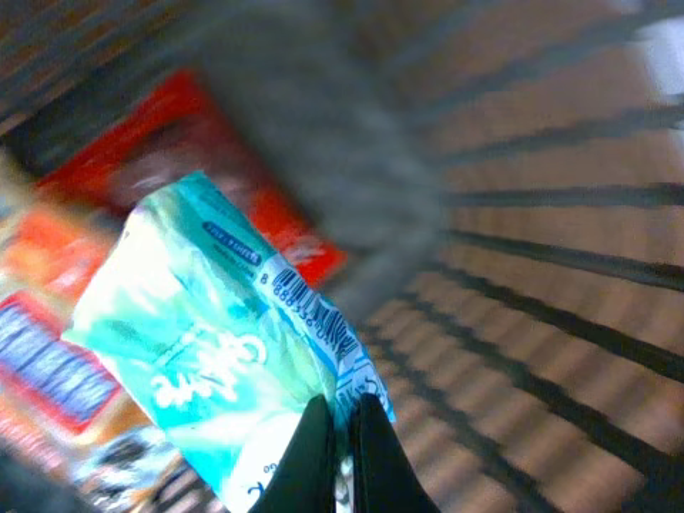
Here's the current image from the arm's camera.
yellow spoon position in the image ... Yellow spoon not found.
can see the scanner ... NO.
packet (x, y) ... 227,358
